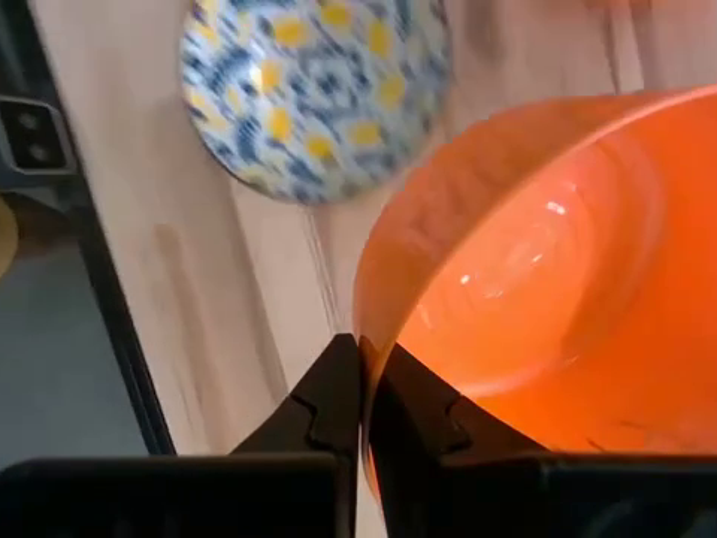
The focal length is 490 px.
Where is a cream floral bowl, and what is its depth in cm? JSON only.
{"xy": [317, 73], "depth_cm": 25.8}
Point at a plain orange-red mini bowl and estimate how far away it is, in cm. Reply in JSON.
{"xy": [572, 275], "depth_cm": 13.9}
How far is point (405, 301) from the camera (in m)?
0.083
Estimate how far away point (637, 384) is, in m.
0.140
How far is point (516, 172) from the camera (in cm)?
8.1
